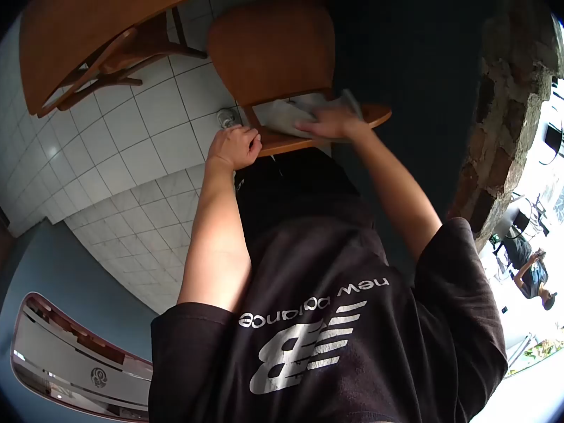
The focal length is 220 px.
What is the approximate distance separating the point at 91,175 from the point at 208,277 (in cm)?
171.1

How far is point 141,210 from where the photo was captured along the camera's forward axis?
5.443ft

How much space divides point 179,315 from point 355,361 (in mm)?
182

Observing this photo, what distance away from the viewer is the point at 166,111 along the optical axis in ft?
3.331

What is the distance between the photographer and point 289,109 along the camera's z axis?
1.546ft

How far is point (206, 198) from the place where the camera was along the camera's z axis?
32.6 cm

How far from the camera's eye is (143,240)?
1.888 metres

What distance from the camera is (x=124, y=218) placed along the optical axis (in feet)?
5.511

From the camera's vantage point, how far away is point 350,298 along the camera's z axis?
209 mm

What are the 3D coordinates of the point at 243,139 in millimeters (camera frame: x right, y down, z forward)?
(-79, -149, 427)

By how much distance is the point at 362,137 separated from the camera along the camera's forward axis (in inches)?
14.60

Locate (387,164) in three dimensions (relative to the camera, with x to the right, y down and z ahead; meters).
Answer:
(0.183, -0.082, 0.339)

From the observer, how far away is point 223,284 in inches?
8.81

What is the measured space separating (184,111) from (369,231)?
111.7cm

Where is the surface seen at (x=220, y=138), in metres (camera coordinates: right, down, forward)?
(-0.131, -0.157, 0.432)

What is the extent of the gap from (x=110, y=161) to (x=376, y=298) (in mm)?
1638

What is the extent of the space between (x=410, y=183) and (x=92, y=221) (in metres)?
2.576

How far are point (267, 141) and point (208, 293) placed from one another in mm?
381
